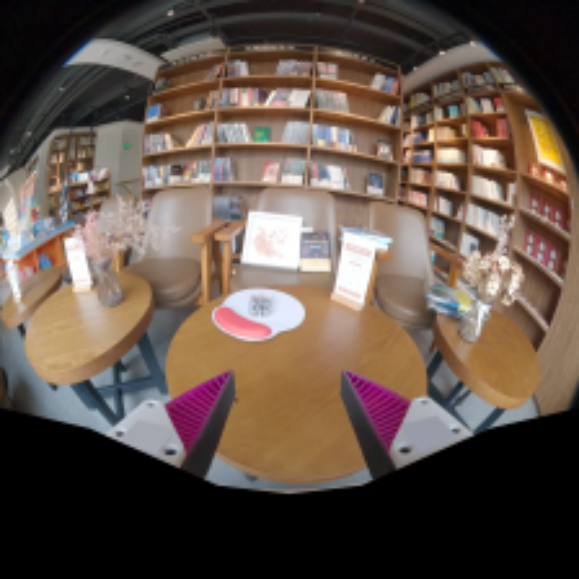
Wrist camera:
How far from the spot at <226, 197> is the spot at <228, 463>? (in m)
2.15

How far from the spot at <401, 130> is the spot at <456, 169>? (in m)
1.25

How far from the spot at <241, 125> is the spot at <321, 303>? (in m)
1.89

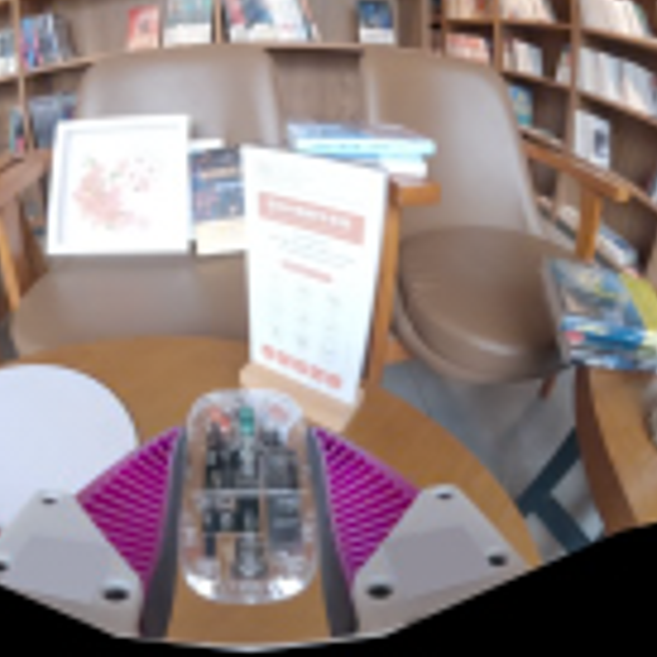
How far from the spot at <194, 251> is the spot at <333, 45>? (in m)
1.28

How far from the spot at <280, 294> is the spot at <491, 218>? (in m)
0.84

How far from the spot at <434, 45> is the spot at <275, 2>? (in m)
2.46

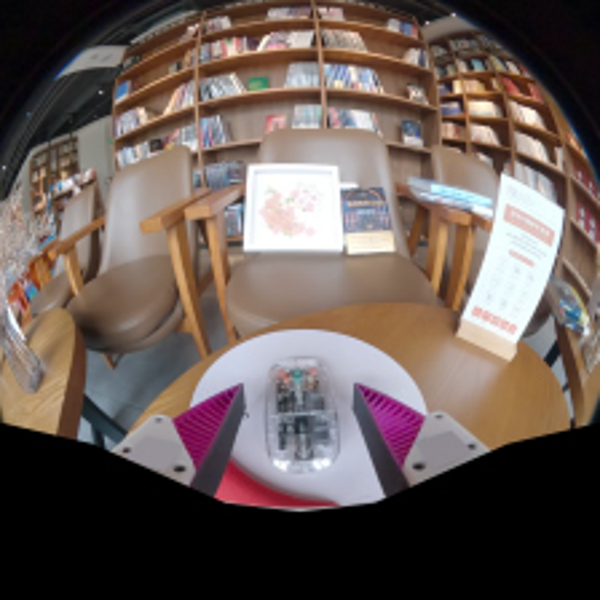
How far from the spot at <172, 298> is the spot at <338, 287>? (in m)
0.45

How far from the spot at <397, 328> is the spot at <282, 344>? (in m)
0.15

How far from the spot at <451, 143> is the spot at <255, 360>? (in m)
3.76

